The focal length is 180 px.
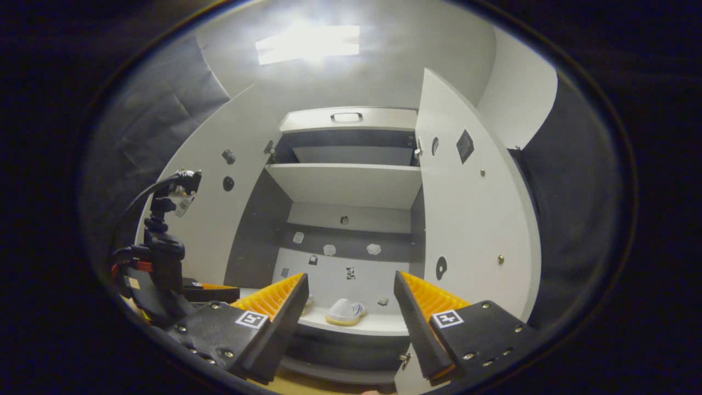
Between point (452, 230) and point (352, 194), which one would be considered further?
point (352, 194)

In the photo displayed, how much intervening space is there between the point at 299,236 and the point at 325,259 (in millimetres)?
152

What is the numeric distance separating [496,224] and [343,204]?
625mm

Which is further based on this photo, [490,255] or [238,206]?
[238,206]

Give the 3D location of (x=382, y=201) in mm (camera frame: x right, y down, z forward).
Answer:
(113, 0, 649)

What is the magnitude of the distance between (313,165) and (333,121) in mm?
228

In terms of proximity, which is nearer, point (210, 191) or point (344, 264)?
point (210, 191)

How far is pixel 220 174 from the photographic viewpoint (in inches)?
13.23

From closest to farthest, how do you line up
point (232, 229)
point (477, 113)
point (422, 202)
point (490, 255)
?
1. point (490, 255)
2. point (477, 113)
3. point (232, 229)
4. point (422, 202)

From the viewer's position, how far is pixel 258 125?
0.450 m

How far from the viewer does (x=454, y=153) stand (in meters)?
0.225

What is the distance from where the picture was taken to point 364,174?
50.9 centimetres

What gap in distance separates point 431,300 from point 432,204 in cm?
27.2

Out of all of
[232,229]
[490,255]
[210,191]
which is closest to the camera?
[490,255]

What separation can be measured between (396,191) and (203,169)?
0.558 metres

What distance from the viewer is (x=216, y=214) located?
1.083 ft

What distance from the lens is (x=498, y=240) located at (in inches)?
4.35

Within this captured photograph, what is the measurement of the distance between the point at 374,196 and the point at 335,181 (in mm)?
157

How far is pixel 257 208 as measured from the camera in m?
0.508

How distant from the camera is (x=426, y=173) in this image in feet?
1.275

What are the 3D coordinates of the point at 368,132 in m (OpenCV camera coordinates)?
(0.055, -0.268, 0.556)

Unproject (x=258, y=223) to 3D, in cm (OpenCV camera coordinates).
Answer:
(-30.8, 8.0, 51.7)

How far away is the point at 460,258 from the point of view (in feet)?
0.581
